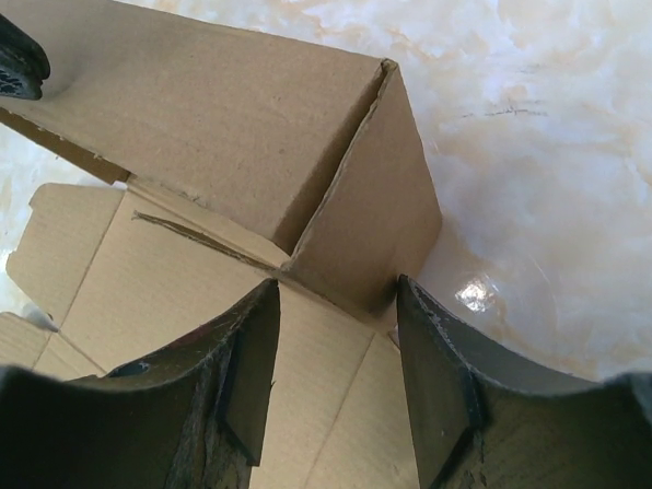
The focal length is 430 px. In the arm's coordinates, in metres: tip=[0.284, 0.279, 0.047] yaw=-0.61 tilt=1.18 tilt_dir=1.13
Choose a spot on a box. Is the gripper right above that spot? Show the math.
Box: at (266, 153)
Where the gripper would land: (369, 300)
Gap right in the image ~ 0.008 m, after correcting for the viewing angle (in raw pixels, the point is left of the landing spot)
Gap up in the image ~ 0.020 m
Image right, in the arm's axes = (cos(yaw), sin(yaw)) = (cos(-0.61), sin(-0.61)) = (0.820, -0.573)
Image up, in the arm's axes = (-sin(yaw), cos(yaw)) = (0.573, 0.820)
Move = gap right * image right + gap up * image up = 0.008 * (0.820, -0.573) + 0.020 * (0.573, 0.820) = (0.018, 0.012) m
New position = tip + move = (0.284, 0.279) + (0.018, 0.012) = (0.302, 0.291) m
Distance to move = sqrt(0.018**2 + 0.012**2) = 0.022 m
Lined up (within 0.02 m)? 0.022 >= 0.02, so no
